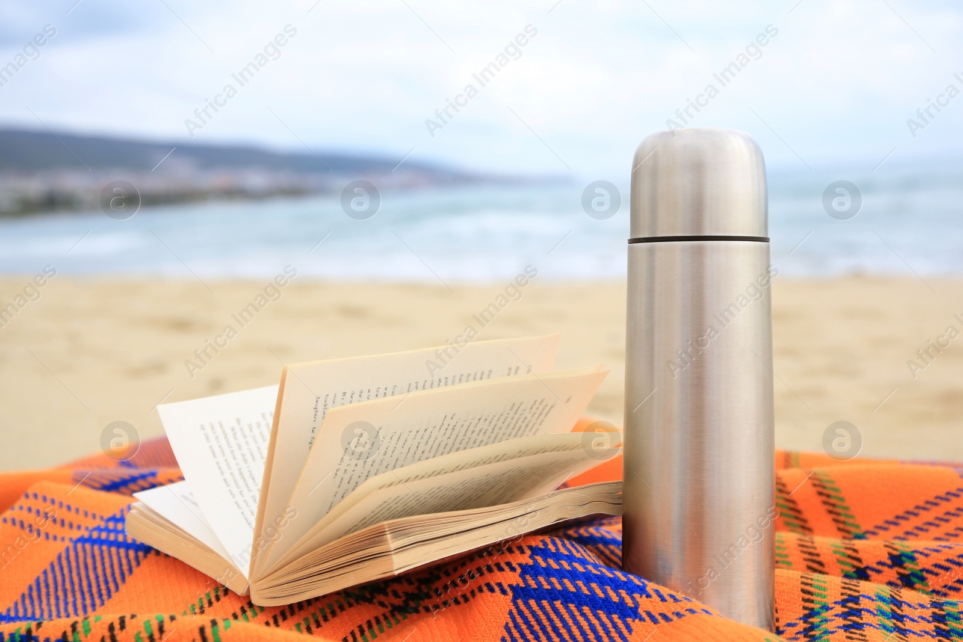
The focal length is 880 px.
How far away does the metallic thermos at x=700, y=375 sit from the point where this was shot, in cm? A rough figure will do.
43 centimeters

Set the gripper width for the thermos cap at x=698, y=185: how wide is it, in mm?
64 millimeters

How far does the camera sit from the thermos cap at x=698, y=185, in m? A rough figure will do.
0.42 meters

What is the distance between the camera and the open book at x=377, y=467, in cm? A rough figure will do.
45 centimeters

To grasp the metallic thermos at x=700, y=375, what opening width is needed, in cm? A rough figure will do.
7 centimeters

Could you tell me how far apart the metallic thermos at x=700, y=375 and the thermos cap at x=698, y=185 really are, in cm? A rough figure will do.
9 centimeters

